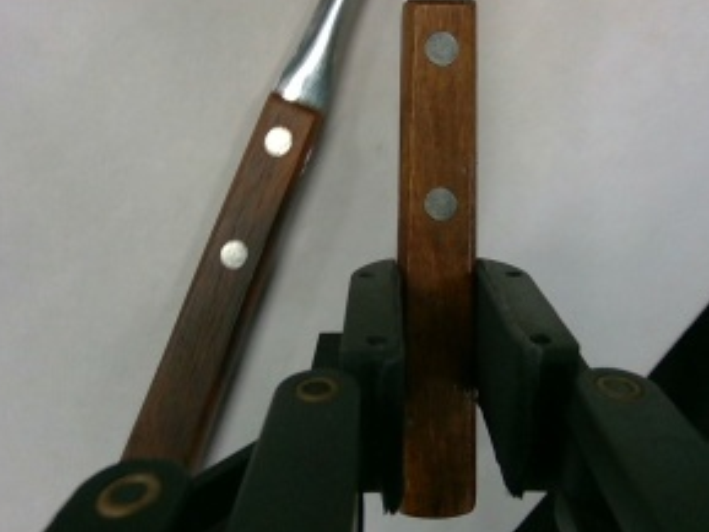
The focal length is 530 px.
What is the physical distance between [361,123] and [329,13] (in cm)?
2.7

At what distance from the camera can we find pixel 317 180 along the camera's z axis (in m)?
0.130

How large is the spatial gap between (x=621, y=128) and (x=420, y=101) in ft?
0.241

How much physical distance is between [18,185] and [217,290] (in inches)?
2.14

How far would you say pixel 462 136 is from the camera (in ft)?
0.275

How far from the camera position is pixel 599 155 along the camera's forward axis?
12.9 cm

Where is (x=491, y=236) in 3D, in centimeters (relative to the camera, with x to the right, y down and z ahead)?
(3.4, -0.7, 13.0)

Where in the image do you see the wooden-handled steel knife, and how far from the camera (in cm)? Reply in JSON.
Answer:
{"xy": [437, 219], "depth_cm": 8.5}

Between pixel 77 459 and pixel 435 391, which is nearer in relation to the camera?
pixel 435 391

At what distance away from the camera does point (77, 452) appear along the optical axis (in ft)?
0.428

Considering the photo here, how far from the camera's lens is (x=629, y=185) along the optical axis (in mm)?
129

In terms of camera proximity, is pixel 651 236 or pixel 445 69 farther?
pixel 651 236

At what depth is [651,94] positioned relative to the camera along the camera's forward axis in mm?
129

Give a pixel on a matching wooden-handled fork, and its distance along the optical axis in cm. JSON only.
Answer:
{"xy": [241, 268], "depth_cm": 12.2}

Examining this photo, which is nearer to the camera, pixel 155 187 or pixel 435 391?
pixel 435 391

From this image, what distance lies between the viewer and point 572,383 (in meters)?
0.068

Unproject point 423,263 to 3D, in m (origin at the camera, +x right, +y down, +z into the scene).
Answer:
(0.011, 0.000, 0.086)

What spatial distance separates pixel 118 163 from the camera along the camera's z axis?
0.426ft

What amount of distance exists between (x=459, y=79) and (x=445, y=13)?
1.1 cm
